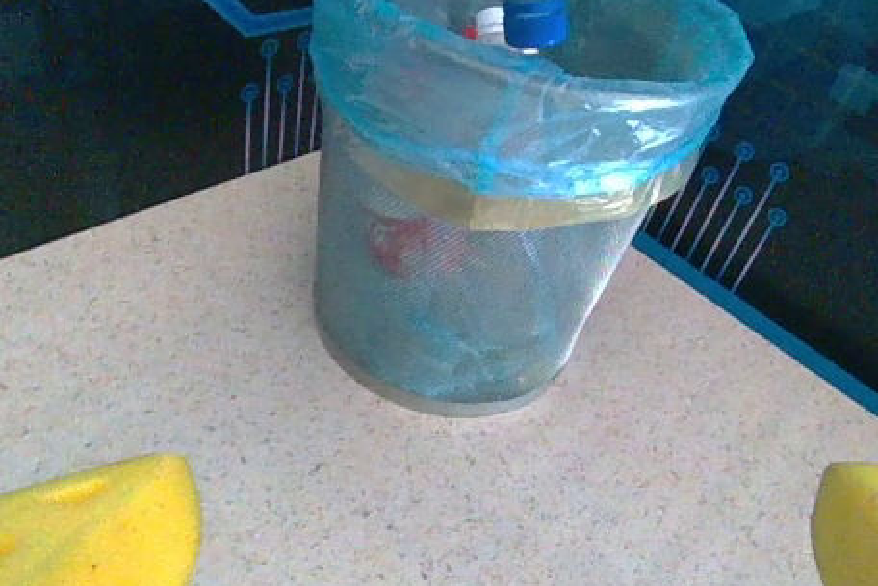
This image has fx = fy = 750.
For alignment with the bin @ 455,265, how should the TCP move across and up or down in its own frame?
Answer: left by 2.9 centimetres; down by 14.7 centimetres
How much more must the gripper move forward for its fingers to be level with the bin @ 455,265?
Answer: 31.2 centimetres
